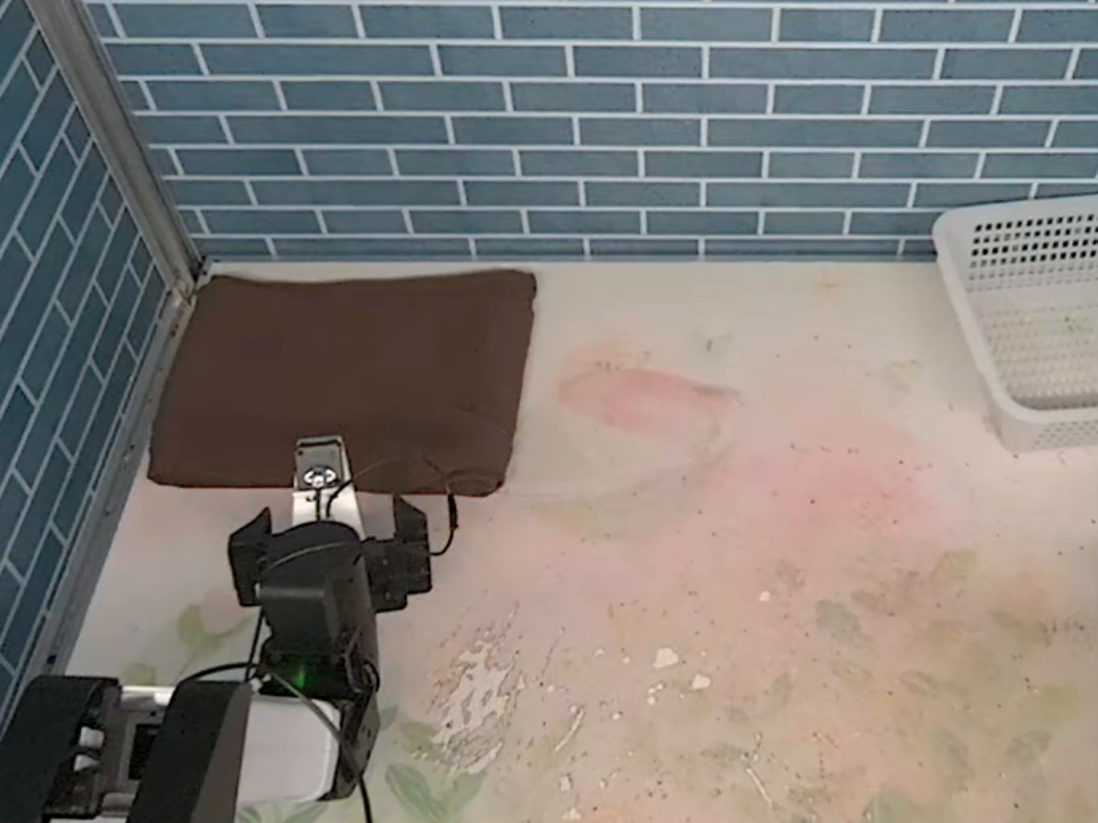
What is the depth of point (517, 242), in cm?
126.5
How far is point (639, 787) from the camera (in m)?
0.883
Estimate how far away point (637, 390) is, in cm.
113.7
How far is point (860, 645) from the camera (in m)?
0.959
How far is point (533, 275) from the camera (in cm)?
120.0
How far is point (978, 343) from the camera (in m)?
1.039
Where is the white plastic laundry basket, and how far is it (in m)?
(1084, 318), 1.188 m
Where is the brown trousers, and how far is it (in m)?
(423, 380), 1.119 m
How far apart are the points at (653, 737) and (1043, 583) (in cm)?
36.5
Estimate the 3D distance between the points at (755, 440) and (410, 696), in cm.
38.2
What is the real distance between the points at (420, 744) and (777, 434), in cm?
41.7
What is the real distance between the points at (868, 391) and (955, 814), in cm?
41.2
